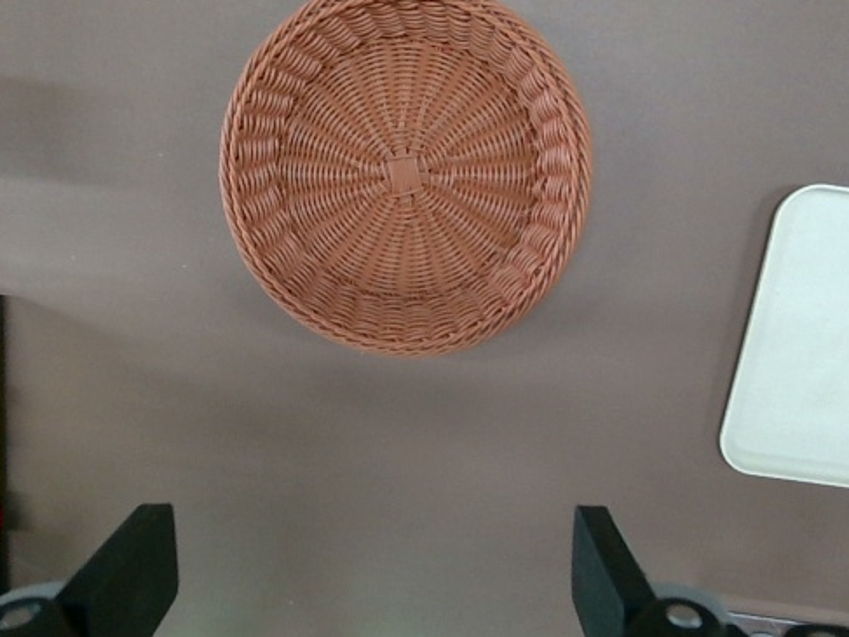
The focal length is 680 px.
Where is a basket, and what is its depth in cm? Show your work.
Location: (408, 142)
Endpoints: (220, 166), (590, 166)
Apparent size = 590 - 220 = 370 px
Actual size: about 29.1 cm
Depth = focal length * actual size / apparent size = 680 * 29.1 / 370 = 53.5 cm
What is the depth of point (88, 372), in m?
0.644
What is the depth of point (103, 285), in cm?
62.4
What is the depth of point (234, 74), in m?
0.576
